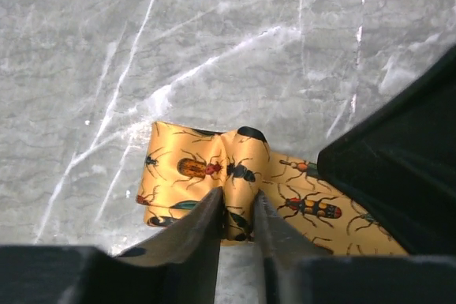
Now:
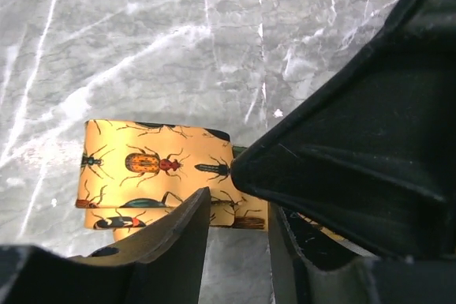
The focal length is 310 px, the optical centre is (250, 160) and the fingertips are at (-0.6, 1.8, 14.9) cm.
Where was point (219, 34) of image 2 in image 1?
[311, 36]
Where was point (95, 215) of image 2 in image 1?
[151, 212]
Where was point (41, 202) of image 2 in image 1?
[117, 191]
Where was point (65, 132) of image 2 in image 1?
[146, 127]
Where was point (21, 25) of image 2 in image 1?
[122, 23]
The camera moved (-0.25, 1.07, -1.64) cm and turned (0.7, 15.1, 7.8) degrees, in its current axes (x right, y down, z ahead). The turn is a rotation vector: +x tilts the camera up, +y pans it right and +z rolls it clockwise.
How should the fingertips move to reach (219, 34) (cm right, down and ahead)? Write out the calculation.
Same point in image 1: (311, 36)
Lens distortion: small
Without the rotation = (311, 36) rotated by (-0.7, -15.1, -7.8) degrees = (212, 40)
Parallax in x = 212 - 219 = -7 px, too small to triangulate
Depth ≈ 19.9 cm
Right of the camera = (x - centre x) · depth / focal length = (219 - 250) · 19.9 / 310 = -2.0 cm
Down from the camera = (y - centre y) · depth / focal length = (34 - 160) · 19.9 / 310 = -8.1 cm
From the fingertips = (right, down, depth) - fingertips = (-2.0, -8.1, 19.9) - (-0.6, 1.8, 14.9) = (-1.4, -9.9, 5.0) cm
Between the fingers? no
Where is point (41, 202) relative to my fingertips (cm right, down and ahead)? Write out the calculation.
Same point in image 1: (117, 191)
Lens distortion: small
Without the rotation = (117, 191) rotated by (-0.7, -15.1, -7.8) degrees = (12, 227)
Parallax in x = 12 - 41 = -29 px
Pixels from centre = 12 - 250 = -238 px
Depth = (focal length · move right - pixels from centre · move ahead) / parallax = (310 · (-0.25) - (-238) · (-1.64)) / (-29) = (-77.5 - 390.32) / (-29) = -467.82 / (-29) = 16.1 cm
Right of the camera = (x - centre x) · depth / focal length = (41 - 250) · 16.1 / 310 = -10.9 cm
Down from the camera = (y - centre y) · depth / focal length = (202 - 160) · 16.1 / 310 = 2.2 cm
From the fingertips = (right, down, depth) - fingertips = (-10.9, 2.2, 16.1) - (-0.6, 1.8, 14.9) = (-10.3, 0.4, 1.2) cm
Between the fingers? no
